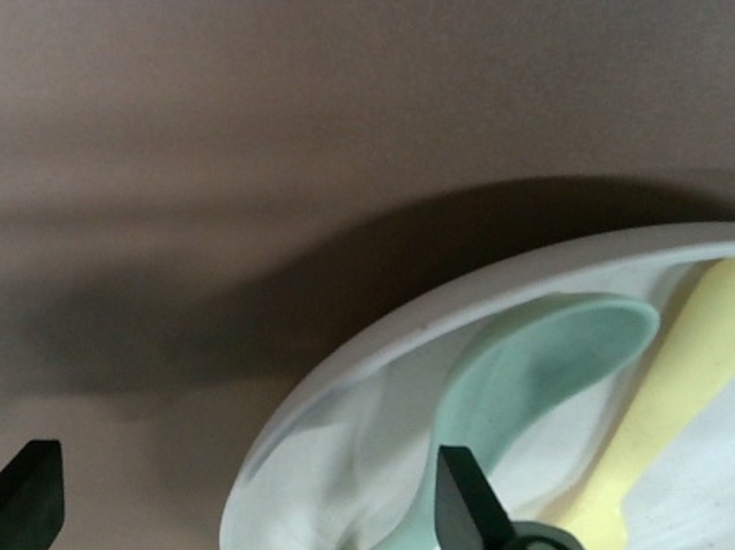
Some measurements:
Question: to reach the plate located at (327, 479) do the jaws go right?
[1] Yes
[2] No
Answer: 1

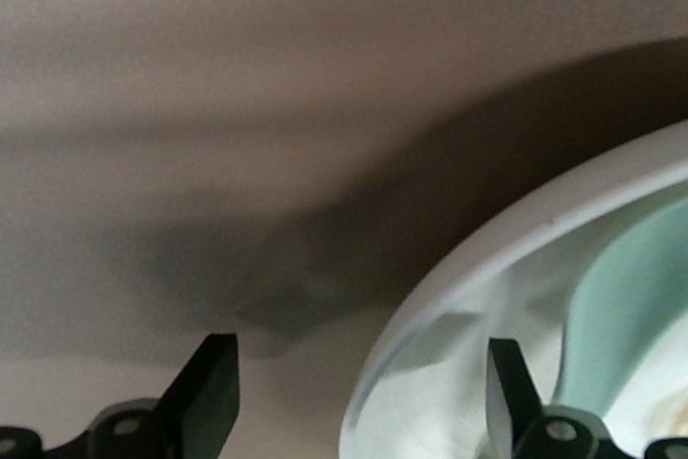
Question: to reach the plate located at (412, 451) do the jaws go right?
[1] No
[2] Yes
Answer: 2

